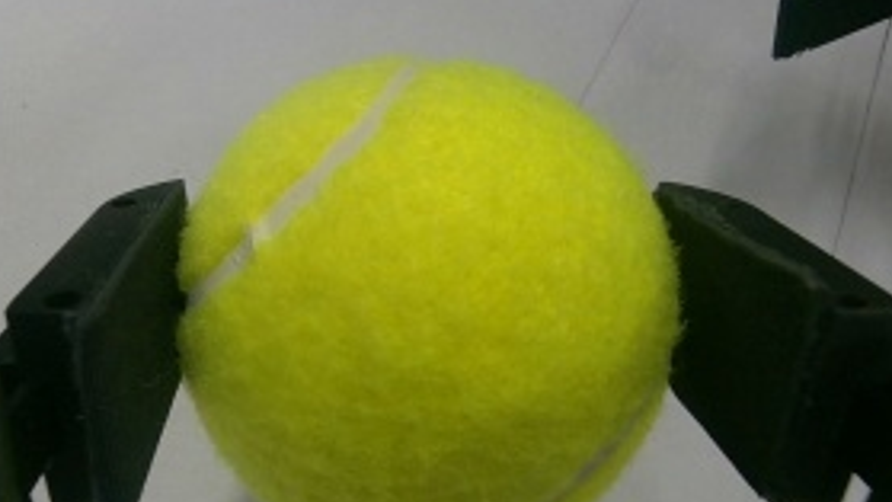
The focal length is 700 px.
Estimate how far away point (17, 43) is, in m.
0.20
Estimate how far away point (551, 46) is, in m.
0.24
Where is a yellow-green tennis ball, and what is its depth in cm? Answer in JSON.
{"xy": [426, 330], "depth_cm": 7.9}
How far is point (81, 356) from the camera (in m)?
0.07
